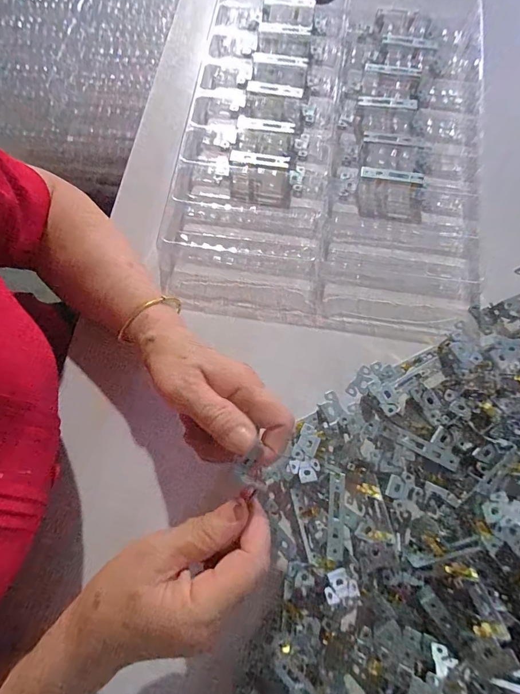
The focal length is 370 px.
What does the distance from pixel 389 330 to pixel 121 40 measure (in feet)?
2.130

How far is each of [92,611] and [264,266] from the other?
33.5cm

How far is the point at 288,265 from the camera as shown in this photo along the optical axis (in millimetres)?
417

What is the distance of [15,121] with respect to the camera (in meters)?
0.581

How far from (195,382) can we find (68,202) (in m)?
0.244

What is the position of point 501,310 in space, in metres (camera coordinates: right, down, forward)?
(0.246, -0.037, 0.397)

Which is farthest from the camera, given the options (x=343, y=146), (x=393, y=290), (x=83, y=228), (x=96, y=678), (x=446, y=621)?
(x=343, y=146)

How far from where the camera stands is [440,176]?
1.520ft

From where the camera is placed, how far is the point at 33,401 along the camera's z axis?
9.98 inches

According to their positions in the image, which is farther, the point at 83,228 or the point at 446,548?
the point at 83,228

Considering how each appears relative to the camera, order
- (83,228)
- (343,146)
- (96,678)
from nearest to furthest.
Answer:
(96,678) → (83,228) → (343,146)

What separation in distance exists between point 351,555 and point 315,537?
0.035 m

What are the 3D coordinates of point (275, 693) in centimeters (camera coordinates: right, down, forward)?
(1.1, 26.3, 27.9)

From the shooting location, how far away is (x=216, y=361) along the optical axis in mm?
271

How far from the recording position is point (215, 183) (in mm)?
448

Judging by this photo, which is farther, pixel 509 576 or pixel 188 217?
pixel 188 217

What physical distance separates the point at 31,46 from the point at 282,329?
2.086 feet

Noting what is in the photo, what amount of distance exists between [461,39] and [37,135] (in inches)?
25.01

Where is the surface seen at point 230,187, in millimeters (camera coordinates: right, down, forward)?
(-36, -190, 448)

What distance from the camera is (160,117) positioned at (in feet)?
1.629

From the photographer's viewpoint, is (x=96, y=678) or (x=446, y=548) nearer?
(x=96, y=678)

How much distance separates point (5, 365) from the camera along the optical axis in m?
0.241

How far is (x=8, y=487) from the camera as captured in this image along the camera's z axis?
231 mm
